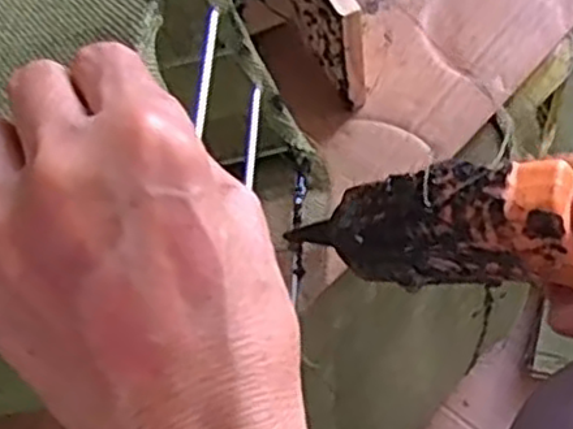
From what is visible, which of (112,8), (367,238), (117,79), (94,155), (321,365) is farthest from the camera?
(321,365)

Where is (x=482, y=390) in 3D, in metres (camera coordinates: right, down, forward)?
(0.180, 0.162, 0.767)

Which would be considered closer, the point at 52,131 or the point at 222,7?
the point at 52,131

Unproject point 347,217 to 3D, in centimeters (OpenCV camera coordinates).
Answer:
(2.6, 0.2, 36.2)

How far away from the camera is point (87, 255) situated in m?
0.199

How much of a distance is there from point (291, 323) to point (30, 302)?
6.4cm

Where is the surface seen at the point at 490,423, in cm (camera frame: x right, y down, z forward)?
(18.4, 19.0, 75.3)

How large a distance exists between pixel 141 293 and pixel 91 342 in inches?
0.65

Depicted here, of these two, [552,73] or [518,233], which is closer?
[518,233]

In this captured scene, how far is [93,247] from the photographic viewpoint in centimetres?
19.8

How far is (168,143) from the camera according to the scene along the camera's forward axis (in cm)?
20.2

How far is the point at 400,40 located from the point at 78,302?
1.245 feet

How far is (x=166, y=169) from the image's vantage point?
201 millimetres

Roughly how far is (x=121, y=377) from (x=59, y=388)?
0.018 m

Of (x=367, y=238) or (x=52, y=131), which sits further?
(x=367, y=238)

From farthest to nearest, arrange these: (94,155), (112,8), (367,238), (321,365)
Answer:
(321,365) → (367,238) → (112,8) → (94,155)

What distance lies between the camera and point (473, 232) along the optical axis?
32.2 cm

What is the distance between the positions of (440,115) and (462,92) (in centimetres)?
2.0

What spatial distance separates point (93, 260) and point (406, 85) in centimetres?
35.2

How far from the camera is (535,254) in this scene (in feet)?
1.027

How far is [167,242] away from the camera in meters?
0.201

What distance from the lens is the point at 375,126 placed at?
507 millimetres

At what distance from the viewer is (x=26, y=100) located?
0.225m
